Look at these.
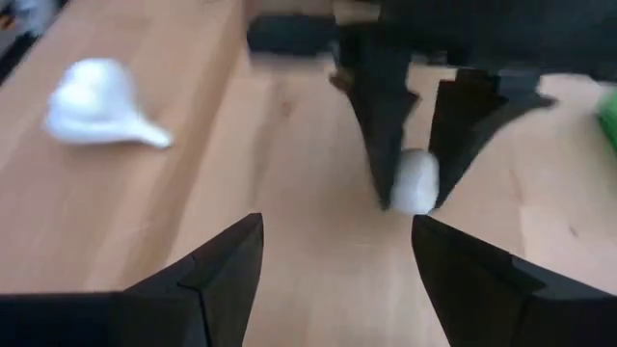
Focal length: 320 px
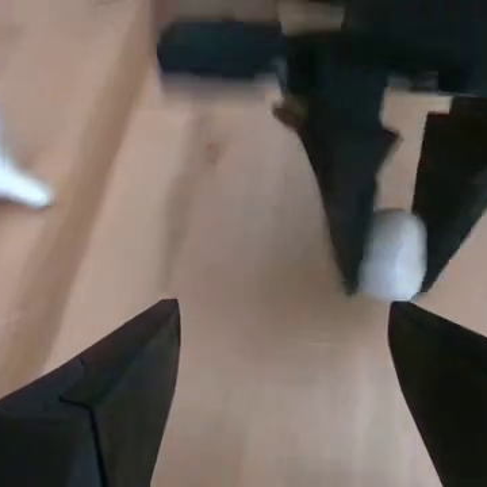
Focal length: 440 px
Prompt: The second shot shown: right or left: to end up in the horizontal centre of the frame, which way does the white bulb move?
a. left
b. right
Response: a

